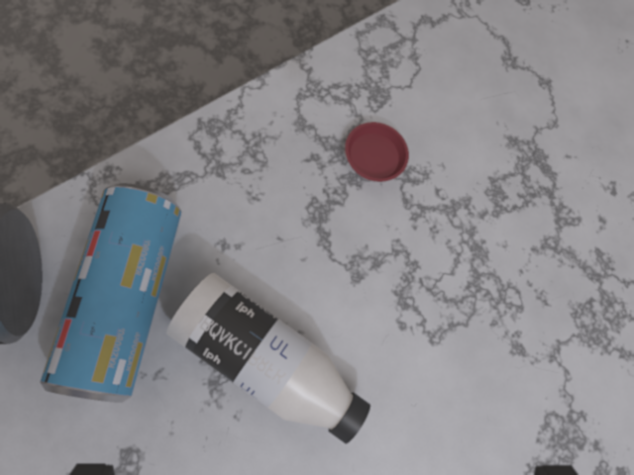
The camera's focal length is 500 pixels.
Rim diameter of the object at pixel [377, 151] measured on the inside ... 0.048 meters
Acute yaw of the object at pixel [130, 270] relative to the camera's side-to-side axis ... 80°
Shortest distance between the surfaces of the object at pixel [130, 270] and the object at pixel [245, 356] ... 0.011 meters
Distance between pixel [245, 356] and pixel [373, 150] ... 0.203 meters
